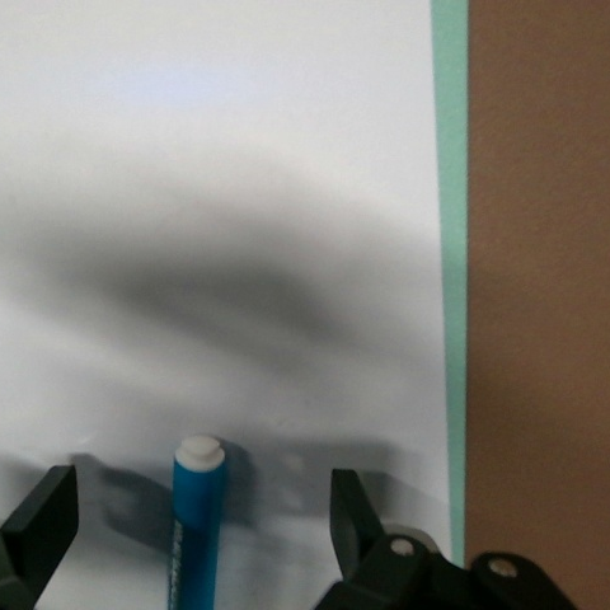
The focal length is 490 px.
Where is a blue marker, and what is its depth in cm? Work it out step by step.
Position in the image: (198, 521)
Opposite edges: (174, 522), (220, 524)
Apparent size = √((220 - 174)² + (524 - 522)²) = 46 px
Physical size ≈ 1.4 cm
Distance = focal length · physical size / apparent size = 490 · 1.4 / 46 = 14.9 cm
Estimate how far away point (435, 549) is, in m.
0.158
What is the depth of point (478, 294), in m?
0.150
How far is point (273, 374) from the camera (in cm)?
15.4
